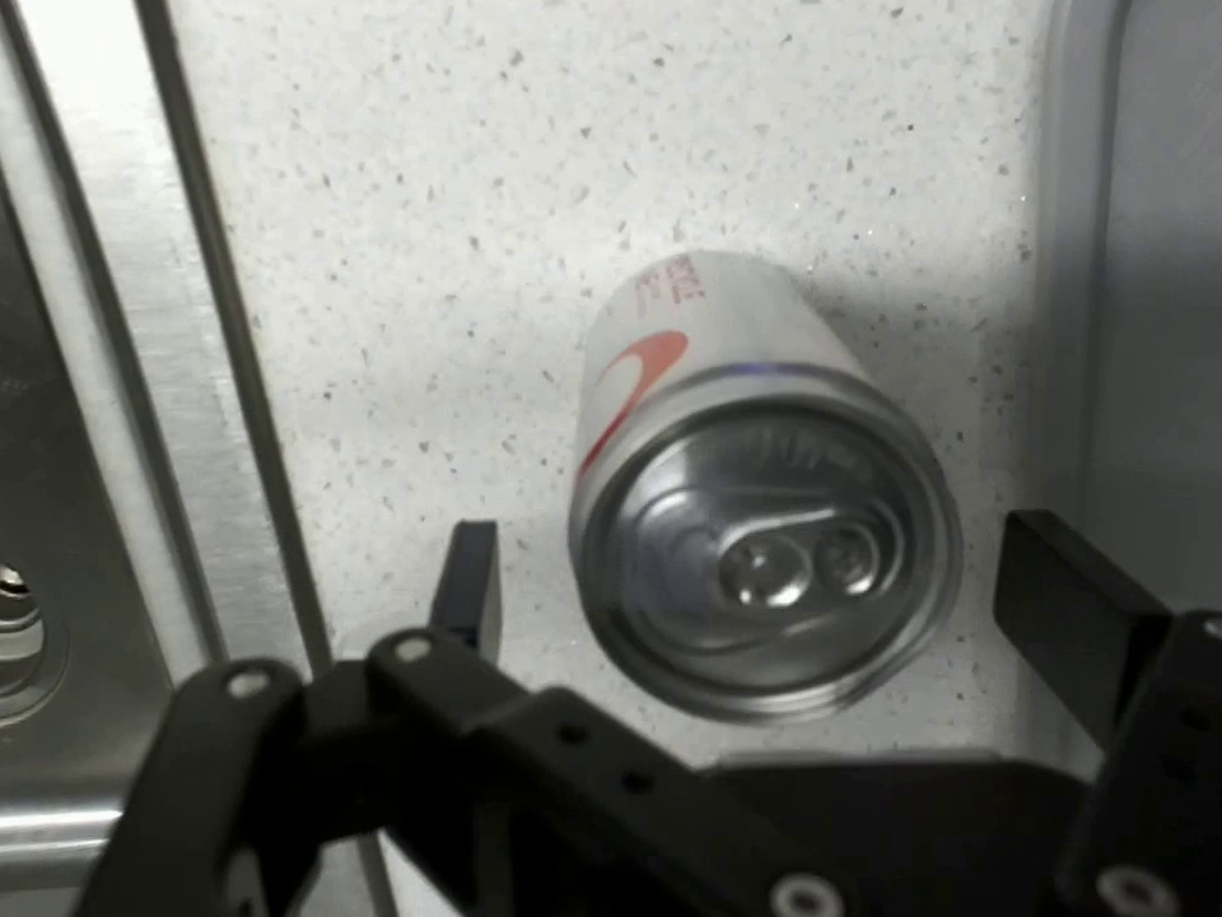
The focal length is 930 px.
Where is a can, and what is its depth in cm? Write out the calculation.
Location: (766, 536)
Edge pixels: (589, 622), (871, 384)
Span in the image = sqrt((871 - 589)^2 + (622 - 384)^2) = 369 px
Actual span ≈ 5.2 cm
Depth = focal length * actual span / span in the image = 930 * 5.2 / 369 = 13.1 cm
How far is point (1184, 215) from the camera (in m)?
0.210
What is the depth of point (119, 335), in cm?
23.0
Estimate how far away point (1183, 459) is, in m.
0.231
